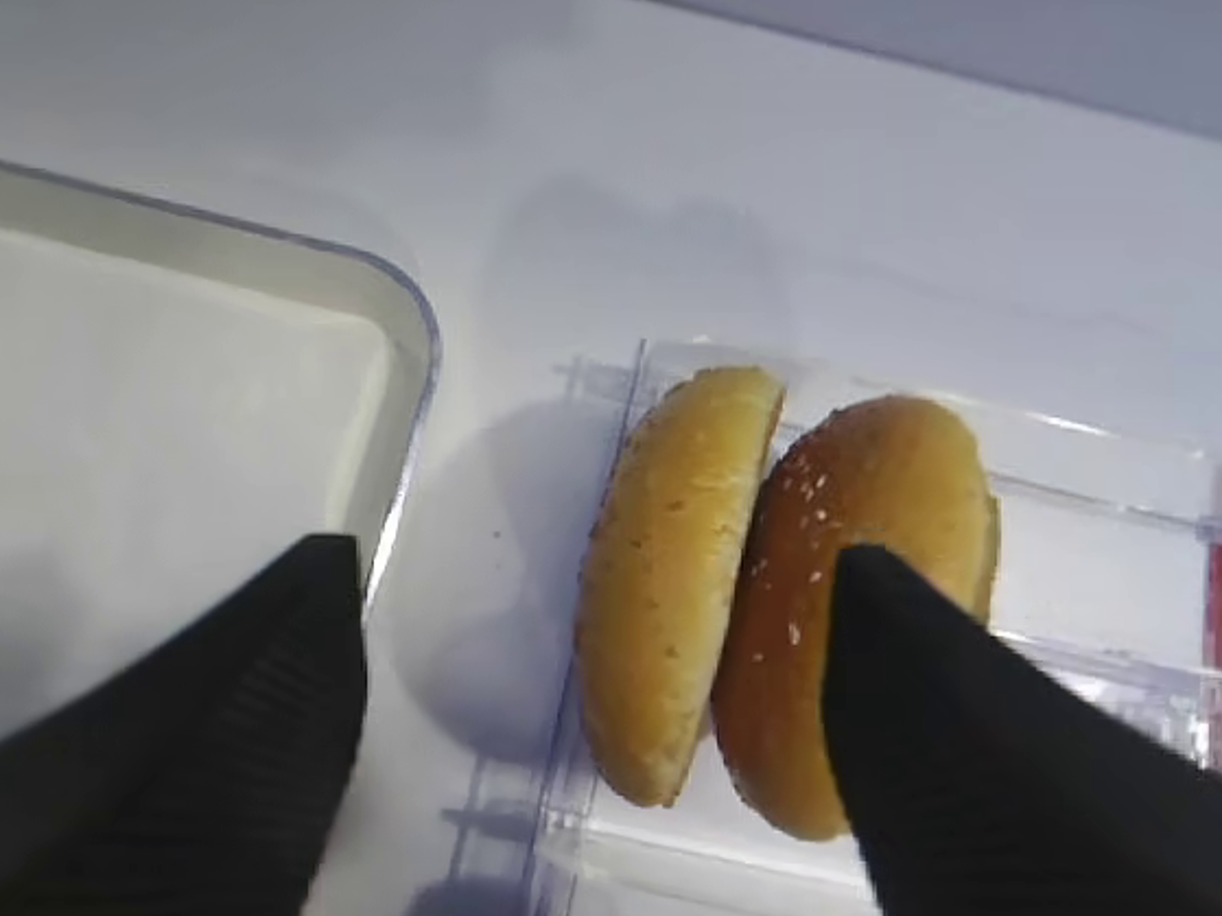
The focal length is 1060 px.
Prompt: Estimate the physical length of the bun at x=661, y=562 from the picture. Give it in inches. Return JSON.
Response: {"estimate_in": 3.3}

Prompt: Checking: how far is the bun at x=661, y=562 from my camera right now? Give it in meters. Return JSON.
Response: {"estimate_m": 0.191}

